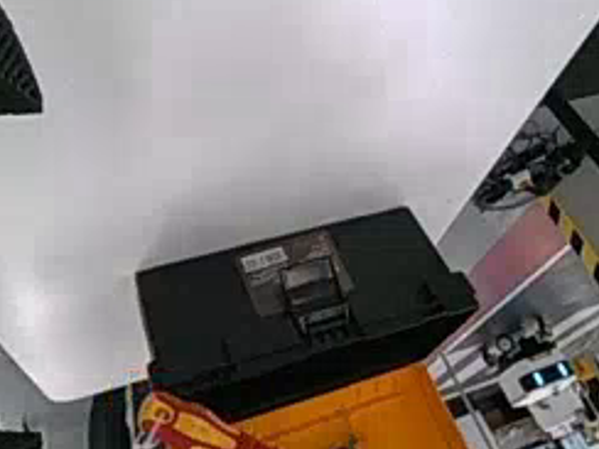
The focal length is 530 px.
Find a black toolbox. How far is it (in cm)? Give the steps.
Location: (285, 317)
Opposite edges: (152, 354), (462, 277)
Span in pixels = sqrt((462 - 152)^2 + (354 - 277)^2) = 319 px
Real span ≈ 33.5 cm
Distance = focal length * real span / span in pixels = 530 * 33.5 / 319 = 55.7 cm
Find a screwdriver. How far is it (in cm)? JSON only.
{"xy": [177, 420], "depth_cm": 33.1}
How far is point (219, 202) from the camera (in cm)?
50.3
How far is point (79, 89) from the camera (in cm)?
34.4
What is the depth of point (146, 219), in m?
0.49
